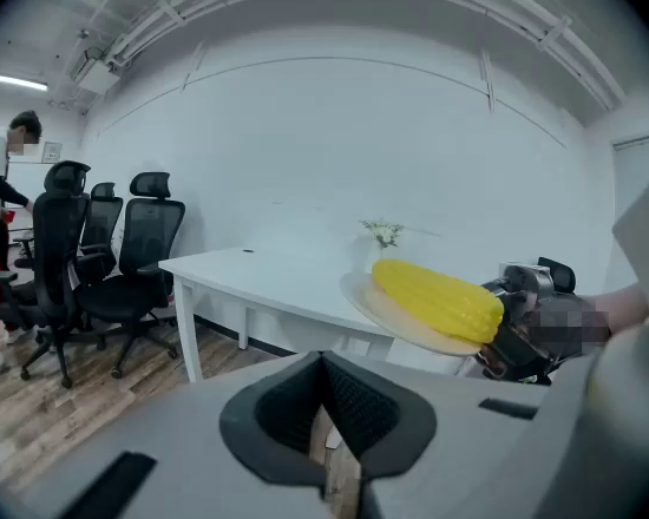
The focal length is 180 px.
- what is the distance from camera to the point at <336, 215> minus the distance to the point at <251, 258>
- 6.7 inches
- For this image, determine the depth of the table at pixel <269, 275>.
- 27.6 inches
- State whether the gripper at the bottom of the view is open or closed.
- The gripper looks closed, with its two dark fingertips meeting.
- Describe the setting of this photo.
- An office-like room with white walls
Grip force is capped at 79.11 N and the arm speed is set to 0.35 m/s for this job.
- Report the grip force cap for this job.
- The grip force cap is 79.11 N.
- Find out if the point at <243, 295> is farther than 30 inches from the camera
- No
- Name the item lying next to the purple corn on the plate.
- The corn is yellow, with nothing beside it.
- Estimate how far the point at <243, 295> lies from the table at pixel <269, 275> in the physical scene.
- 7.8 inches
